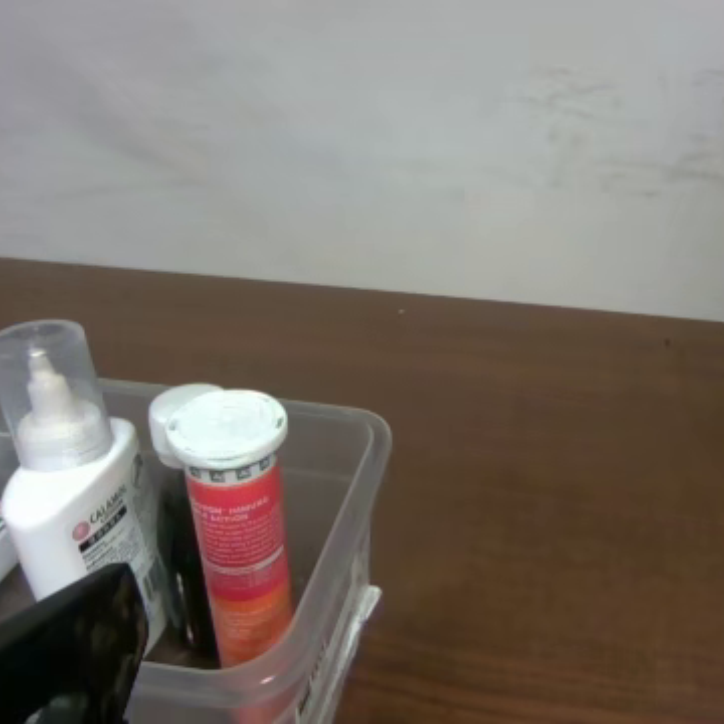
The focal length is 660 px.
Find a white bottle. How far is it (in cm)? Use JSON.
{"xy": [77, 503], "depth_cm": 22.6}
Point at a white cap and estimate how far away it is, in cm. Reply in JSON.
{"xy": [226, 429], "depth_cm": 19.0}
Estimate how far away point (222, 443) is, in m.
0.18
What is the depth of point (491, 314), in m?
0.61
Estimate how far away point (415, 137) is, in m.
0.58
